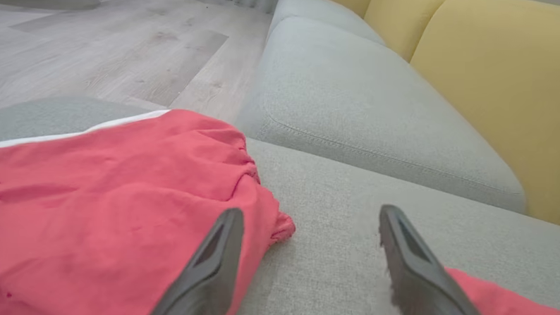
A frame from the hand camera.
Input: I'd like to know which is nearer the camera: point (x=37, y=44) or point (x=109, y=192).
Output: Point (x=109, y=192).
Input: Say the depth of the grey sofa at (x=352, y=96). Report lengths in millimeters. Roughly is fine.
Output: 672 mm.
Input: Of the two, point (x=107, y=78) and point (x=276, y=228), which one is farther back?
Output: Point (x=107, y=78).
Input: Which is farther out, point (x=94, y=89) or point (x=502, y=140)?
Output: Point (x=94, y=89).
Input: please estimate depth for point (x=458, y=47)
Report lengths in millimeters. Roughly is fine.
Output: 1133 mm.
